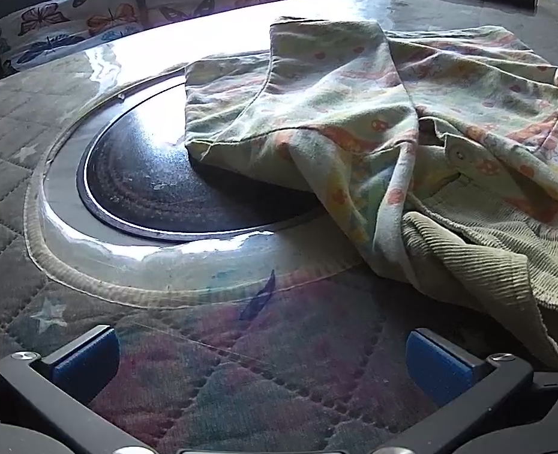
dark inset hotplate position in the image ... (153, 185)
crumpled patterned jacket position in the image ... (387, 137)
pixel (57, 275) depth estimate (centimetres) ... 22.0
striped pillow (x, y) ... Striped pillow not found.
